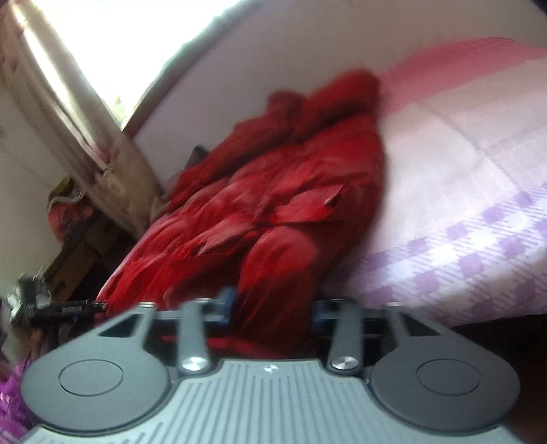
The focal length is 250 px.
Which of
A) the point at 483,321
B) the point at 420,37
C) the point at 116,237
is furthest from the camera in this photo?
the point at 116,237

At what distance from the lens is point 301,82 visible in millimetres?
599

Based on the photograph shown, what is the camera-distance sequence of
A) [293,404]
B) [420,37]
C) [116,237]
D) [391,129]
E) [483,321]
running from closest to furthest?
1. [293,404]
2. [483,321]
3. [391,129]
4. [420,37]
5. [116,237]

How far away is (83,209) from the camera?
1.12m

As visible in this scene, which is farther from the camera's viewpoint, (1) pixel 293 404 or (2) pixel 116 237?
(2) pixel 116 237

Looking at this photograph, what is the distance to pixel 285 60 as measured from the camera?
1.857 ft

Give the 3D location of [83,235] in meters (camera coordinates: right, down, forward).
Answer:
(-1.019, 0.009, 1.084)

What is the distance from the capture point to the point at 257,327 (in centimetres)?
11.3

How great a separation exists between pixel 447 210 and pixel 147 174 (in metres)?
1.15

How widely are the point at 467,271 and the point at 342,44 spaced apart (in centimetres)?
62.7

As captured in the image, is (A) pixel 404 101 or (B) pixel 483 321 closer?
(B) pixel 483 321

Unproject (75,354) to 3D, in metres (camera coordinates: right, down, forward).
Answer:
(-0.055, 0.033, 0.048)

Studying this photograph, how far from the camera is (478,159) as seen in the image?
14.4 centimetres

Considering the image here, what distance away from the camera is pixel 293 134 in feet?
1.22

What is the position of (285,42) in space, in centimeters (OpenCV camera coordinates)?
(2.9, -50.0, 53.0)

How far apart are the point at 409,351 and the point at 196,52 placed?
0.85 m

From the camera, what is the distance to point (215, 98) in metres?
0.71

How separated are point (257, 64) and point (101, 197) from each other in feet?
3.05

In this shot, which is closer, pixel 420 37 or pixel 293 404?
pixel 293 404

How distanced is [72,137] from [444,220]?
122.9 cm

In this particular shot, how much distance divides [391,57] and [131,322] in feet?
2.27

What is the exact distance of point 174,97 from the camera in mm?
747

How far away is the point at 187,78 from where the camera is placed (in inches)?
26.87
